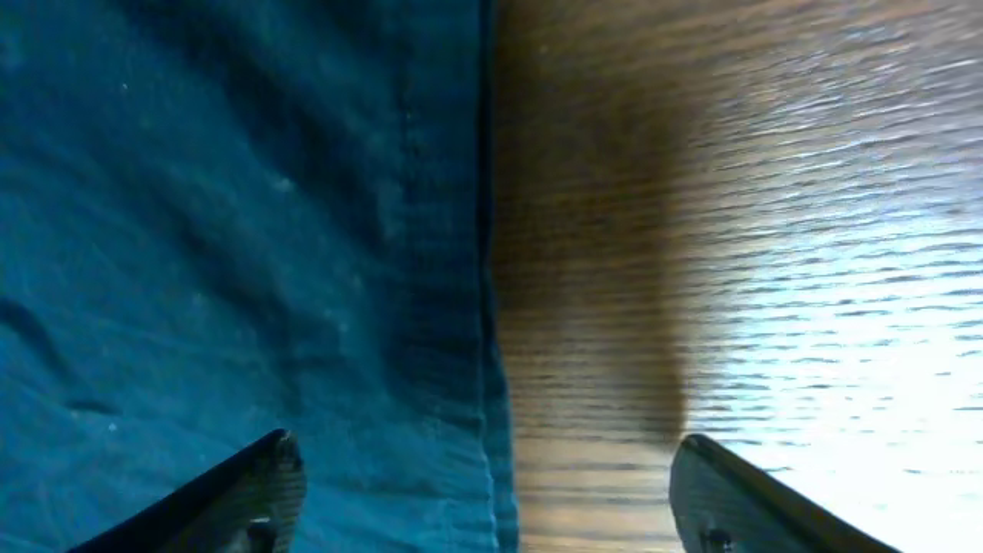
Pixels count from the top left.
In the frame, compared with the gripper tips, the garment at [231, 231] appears higher.
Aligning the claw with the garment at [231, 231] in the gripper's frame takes 5 cm to the left and 4 cm up.
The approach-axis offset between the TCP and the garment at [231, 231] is 2 cm.
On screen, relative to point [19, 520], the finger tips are higher.
